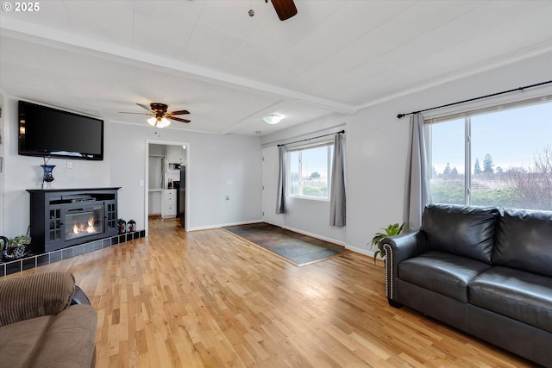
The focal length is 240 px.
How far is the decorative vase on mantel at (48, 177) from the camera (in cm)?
385.0
